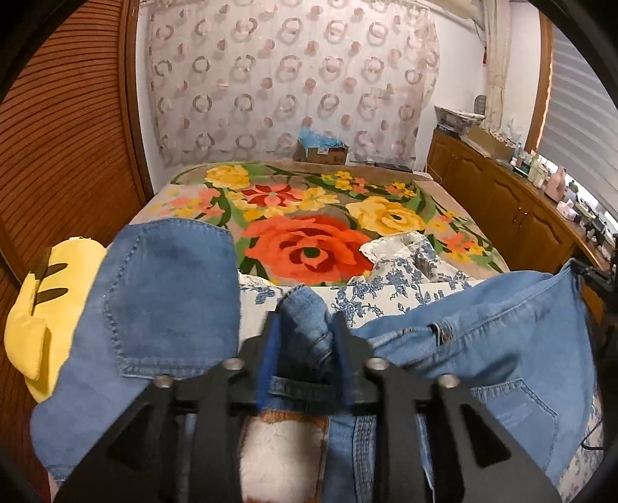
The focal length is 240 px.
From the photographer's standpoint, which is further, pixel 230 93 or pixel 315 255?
pixel 230 93

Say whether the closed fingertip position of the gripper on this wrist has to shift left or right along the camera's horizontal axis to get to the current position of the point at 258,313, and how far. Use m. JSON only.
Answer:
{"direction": "left", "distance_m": 0.045}

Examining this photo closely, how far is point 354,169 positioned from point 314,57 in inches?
38.62

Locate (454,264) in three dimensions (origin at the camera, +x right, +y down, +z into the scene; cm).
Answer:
(49.5, 2.8, 69.3)

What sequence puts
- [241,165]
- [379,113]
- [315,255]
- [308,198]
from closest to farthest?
[315,255]
[308,198]
[241,165]
[379,113]

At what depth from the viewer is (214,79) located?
1.260 meters

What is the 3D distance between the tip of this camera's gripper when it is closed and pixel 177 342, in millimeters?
89

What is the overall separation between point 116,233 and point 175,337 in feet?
2.753

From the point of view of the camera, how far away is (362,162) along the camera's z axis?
5.968 ft

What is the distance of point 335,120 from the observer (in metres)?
1.605

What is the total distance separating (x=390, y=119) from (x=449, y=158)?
0.582 metres

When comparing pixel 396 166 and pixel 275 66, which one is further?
pixel 396 166

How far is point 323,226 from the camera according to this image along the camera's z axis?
79.7cm

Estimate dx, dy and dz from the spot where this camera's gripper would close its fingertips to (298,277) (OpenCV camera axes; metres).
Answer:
(-0.022, 0.018, 0.476)

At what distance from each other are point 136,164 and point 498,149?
82.07 inches

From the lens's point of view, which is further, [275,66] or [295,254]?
[275,66]

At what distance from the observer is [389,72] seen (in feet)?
4.358

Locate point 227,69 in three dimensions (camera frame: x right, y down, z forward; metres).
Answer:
(-0.567, -1.327, 1.226)

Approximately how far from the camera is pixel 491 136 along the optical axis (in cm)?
110.7

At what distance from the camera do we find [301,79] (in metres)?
1.368

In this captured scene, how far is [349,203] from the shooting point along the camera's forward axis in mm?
936

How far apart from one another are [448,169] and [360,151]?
0.763 m

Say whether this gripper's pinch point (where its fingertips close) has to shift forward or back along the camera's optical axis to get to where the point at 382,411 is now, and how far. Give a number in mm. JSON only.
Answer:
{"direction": "back", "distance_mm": 74}

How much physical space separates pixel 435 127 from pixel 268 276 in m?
2.035

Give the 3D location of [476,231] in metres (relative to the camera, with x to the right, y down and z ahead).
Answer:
(0.759, -0.110, 0.865)

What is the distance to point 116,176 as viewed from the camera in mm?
641

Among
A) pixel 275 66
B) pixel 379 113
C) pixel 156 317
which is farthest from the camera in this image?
pixel 379 113
